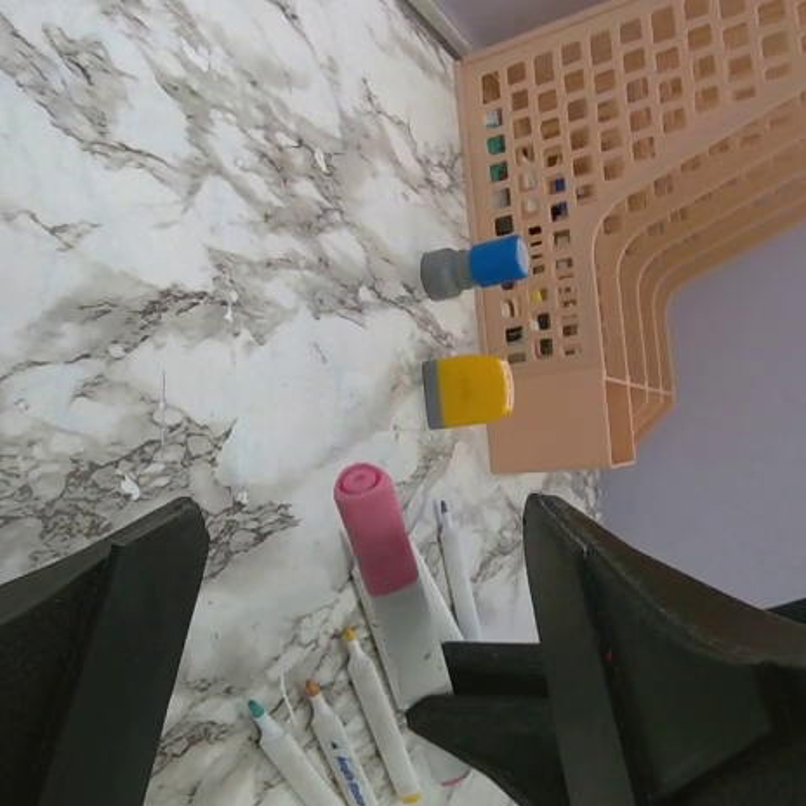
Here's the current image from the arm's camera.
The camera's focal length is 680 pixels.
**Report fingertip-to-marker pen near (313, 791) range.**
Approx. 19.6 centimetres.

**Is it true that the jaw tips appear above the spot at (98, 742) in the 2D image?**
Yes.

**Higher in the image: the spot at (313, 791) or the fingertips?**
The fingertips.

